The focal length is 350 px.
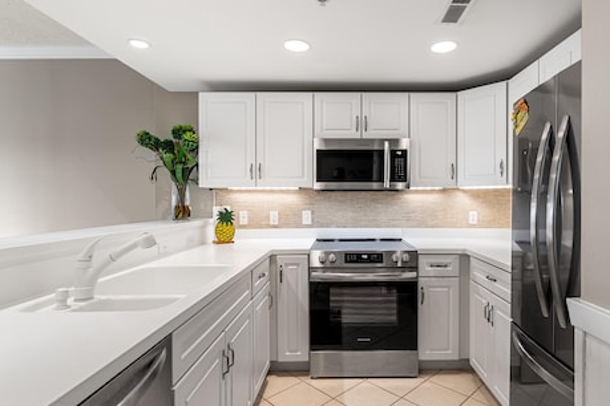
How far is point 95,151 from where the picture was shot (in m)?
3.52

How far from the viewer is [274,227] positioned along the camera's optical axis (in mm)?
3244

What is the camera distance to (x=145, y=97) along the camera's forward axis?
3468 mm

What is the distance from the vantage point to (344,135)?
2.90 meters

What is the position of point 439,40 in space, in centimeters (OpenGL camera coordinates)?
(84, 101, -209)

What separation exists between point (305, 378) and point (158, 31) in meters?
2.46

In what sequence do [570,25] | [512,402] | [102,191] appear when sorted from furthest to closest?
[102,191]
[570,25]
[512,402]

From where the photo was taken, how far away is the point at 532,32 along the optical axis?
76.1 inches

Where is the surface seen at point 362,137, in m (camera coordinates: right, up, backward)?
(0.49, 0.55, -2.87)

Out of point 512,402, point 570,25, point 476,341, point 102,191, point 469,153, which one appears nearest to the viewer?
point 512,402

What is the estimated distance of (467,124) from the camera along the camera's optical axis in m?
2.74

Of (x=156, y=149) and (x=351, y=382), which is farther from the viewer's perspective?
(x=156, y=149)

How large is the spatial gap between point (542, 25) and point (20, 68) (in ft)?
14.2

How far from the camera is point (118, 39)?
232 centimetres

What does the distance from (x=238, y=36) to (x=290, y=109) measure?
0.84m

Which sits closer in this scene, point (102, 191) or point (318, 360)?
point (318, 360)

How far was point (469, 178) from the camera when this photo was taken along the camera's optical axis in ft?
8.90

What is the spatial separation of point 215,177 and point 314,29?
1485 millimetres

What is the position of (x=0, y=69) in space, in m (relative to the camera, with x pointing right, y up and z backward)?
(-2.76, 1.23, -3.63)

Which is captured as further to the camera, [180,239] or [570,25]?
[180,239]

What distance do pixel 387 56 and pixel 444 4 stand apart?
671 millimetres

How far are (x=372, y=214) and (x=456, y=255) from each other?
89 centimetres

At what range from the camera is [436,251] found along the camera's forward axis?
8.12 feet
